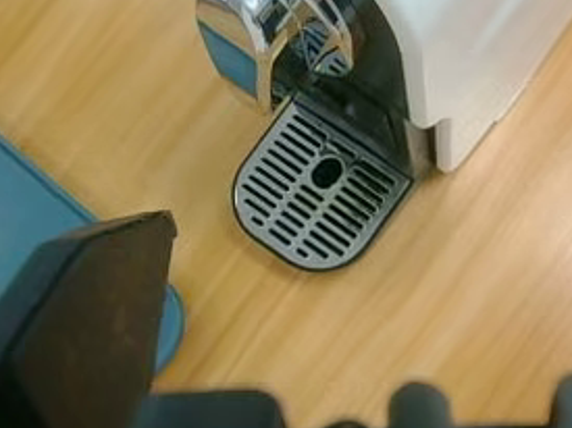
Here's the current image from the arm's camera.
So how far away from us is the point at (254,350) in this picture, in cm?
approximately 35.4 centimetres

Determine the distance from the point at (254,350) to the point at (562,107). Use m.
approximately 0.227 metres

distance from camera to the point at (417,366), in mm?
approximately 330 millimetres

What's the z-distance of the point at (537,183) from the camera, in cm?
approximately 33.7 centimetres

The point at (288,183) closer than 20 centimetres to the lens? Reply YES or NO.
NO

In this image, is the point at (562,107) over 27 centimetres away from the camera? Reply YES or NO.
YES

